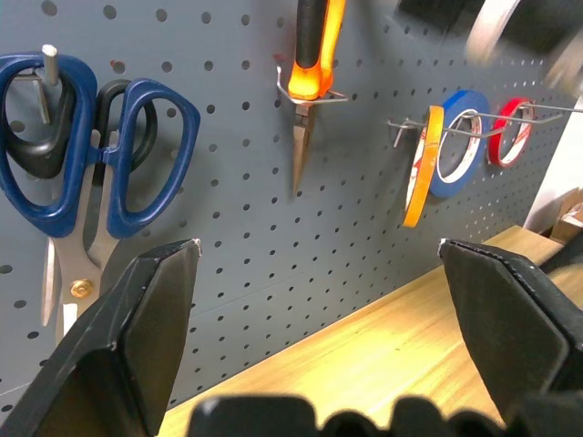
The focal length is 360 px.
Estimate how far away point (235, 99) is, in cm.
22.0
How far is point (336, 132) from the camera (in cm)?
28.2
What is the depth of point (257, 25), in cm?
20.7
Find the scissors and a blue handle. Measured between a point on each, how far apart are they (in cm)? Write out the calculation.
Scissors: pixel (59, 218), depth ~ 15.6 cm
Blue handle: pixel (124, 223), depth ~ 17.3 cm
Gap across the image ~ 2.1 cm
Depth gap = 17.3 - 15.6 = 1.7 cm
Total distance = sqrt(gap across the image**2 + depth gap**2) = sqrt(2.1**2 + 1.7**2) = 2.7 cm
